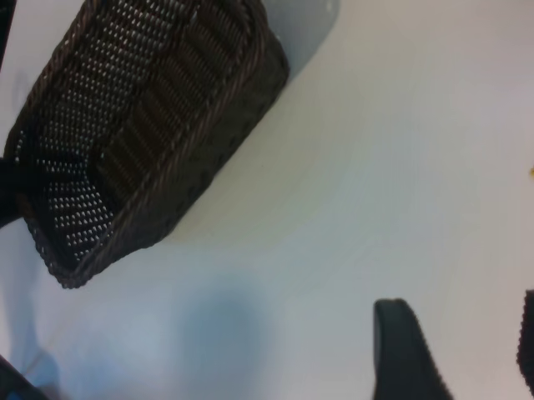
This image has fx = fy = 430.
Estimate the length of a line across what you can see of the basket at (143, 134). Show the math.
Actual span ≈ 19.5 cm
Edges: (52, 57), (211, 182)
Span in the image = √((211 - 52)² + (182 - 57)²) = 202 px
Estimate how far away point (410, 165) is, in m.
0.331
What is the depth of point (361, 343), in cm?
32.6
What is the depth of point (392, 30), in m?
0.360
